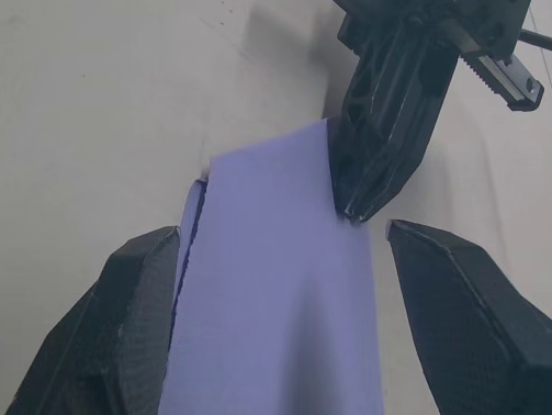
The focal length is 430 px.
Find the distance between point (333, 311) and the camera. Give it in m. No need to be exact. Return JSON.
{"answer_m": 0.14}
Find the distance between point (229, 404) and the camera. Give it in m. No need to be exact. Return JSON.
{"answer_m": 0.10}
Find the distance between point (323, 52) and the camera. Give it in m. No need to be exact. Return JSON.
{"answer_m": 0.19}
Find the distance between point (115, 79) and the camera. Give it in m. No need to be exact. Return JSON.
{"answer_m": 0.13}
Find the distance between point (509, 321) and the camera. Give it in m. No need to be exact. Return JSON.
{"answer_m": 0.06}
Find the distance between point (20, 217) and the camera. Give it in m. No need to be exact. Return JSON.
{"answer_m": 0.10}
